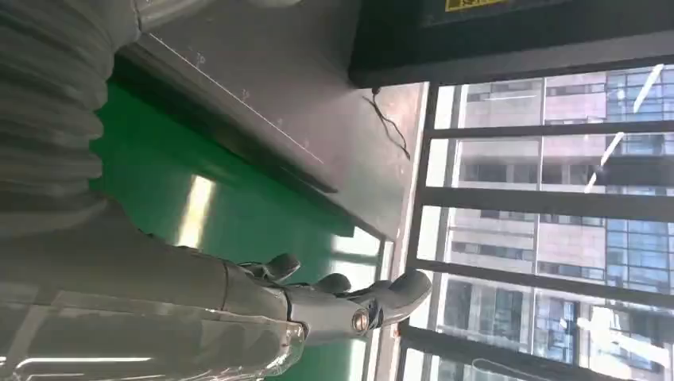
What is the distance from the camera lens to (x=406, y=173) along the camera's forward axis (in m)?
0.770

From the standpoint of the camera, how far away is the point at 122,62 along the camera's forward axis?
0.721 ft
